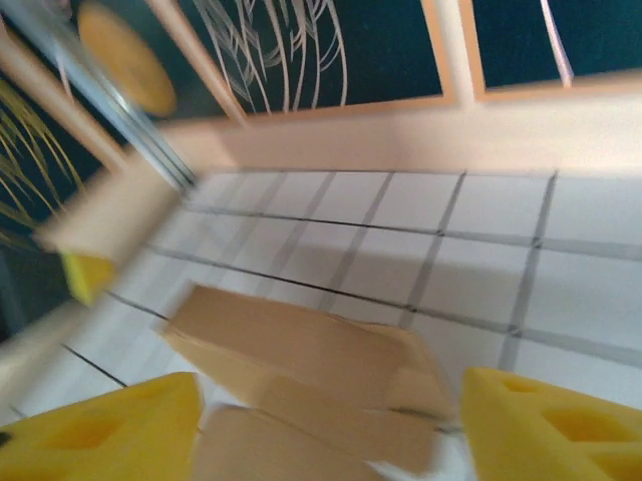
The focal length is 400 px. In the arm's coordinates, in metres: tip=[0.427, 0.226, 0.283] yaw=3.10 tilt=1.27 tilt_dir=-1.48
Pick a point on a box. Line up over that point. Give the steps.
Box: pixel (339, 393)
Going straight down, the gripper lands: below the image
Error right in the image ≈ -0.047 m
Error up in the image ≈ 0.060 m
Image right, in the arm's axes = (cos(yaw), sin(yaw)) = (cos(3.10), sin(3.10)) = (-0.999, 0.042)
Image up, in the arm's axes = (-sin(yaw), cos(yaw)) = (-0.042, -0.999)
Move = error right × image right + error up × image up = -0.047 × (-0.999, 0.042) + 0.060 × (-0.042, -0.999) = (0.044, -0.062) m
New position = tip + move = (0.427, 0.226) + (0.044, -0.062) = (0.471, 0.164) m
Length of the move = √(0.044² + (-0.062)²) = 0.076 m
Lined up before the move (within 0.02 m)? 0.076 ≥ 0.02, so no
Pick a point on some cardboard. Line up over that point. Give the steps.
Cardboard: pixel (248, 341)
Going straight down, the gripper lands: below the image
Error right in the image ≈ -0.109 m
Error up in the image ≈ 0.106 m
Image right, in the arm's axes = (cos(yaw), sin(yaw)) = (cos(3.10), sin(3.10)) = (-0.999, 0.042)
Image up, in the arm's axes = (-sin(yaw), cos(yaw)) = (-0.042, -0.999)
Move = error right × image right + error up × image up = -0.109 × (-0.999, 0.042) + 0.106 × (-0.042, -0.999) = (0.104, -0.110) m
New position = tip + move = (0.427, 0.226) + (0.104, -0.110) = (0.531, 0.116) m
Length of the move = √(0.104² + (-0.110)²) = 0.151 m
Lined up before the move (within 0.02 m)? 0.151 ≥ 0.02, so no
